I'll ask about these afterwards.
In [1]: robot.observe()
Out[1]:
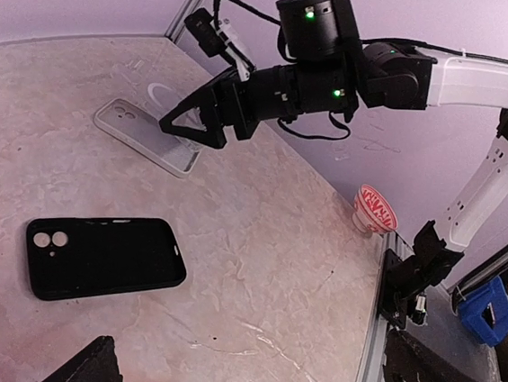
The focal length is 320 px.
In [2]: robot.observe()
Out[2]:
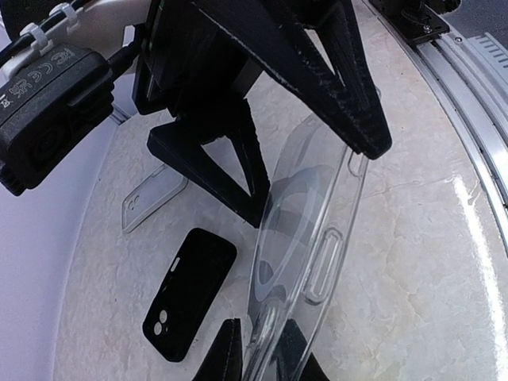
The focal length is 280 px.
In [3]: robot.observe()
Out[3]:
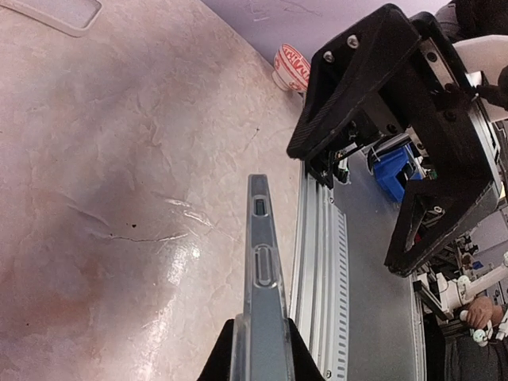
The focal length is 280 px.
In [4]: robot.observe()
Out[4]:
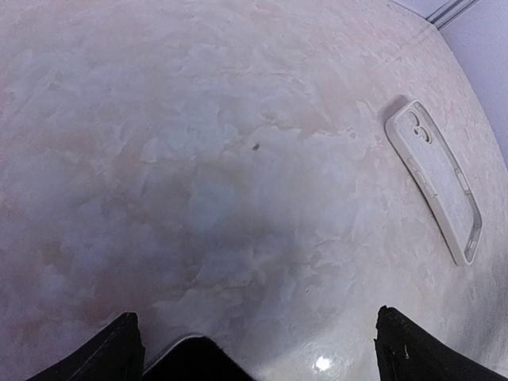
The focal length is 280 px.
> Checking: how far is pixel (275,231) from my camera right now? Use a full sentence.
From where the picture was taken, pixel (275,231) is about 0.135m away.
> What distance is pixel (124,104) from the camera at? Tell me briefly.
Pixel (124,104) appears at a camera distance of 0.121m.
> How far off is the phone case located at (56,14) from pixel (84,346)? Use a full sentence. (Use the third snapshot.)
Measured point to point, pixel (84,346) and the phone case located at (56,14) are 0.314m apart.
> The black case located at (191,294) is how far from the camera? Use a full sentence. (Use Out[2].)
Along the camera's viewing axis, the black case located at (191,294) is 0.293m out.
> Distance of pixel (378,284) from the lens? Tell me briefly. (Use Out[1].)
The range from the camera to pixel (378,284) is 0.526m.
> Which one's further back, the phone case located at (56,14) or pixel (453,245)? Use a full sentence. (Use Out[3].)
For the phone case located at (56,14) versus pixel (453,245), the deeper object is pixel (453,245).
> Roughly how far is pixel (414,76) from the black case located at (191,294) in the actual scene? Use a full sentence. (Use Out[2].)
The direct distance between pixel (414,76) and the black case located at (191,294) works out to 0.359m.
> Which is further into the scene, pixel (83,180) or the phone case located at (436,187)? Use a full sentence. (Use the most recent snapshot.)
When pixel (83,180) and the phone case located at (436,187) are compared by camera distance, the farther is the phone case located at (436,187).
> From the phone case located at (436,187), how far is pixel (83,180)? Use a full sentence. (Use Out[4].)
Measured in 3D, the distance from the phone case located at (436,187) to pixel (83,180) is 0.251m.
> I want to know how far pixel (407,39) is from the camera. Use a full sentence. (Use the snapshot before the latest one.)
By my estimate, pixel (407,39) is 0.099m from the camera.
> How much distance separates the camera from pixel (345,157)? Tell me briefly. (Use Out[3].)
From the lens, pixel (345,157) is about 0.547m away.
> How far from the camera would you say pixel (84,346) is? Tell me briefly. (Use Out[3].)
Pixel (84,346) is at a depth of 0.136m.
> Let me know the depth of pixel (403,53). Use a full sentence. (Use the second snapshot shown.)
By my estimate, pixel (403,53) is 0.301m from the camera.
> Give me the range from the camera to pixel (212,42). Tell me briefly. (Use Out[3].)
From the lens, pixel (212,42) is about 0.420m away.
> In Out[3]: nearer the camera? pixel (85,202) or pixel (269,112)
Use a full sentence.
Between pixel (85,202) and pixel (269,112), the lens is nearest to pixel (85,202).
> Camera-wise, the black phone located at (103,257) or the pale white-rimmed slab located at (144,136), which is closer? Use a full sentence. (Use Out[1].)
Looking at the black phone located at (103,257) and the pale white-rimmed slab located at (144,136), the camera sits closer to the black phone.
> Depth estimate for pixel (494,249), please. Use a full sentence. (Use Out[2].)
From where the picture was taken, pixel (494,249) is about 0.158m away.
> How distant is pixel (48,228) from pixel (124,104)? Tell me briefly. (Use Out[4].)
The real-world distance between pixel (124,104) and pixel (48,228) is approximately 0.067m.
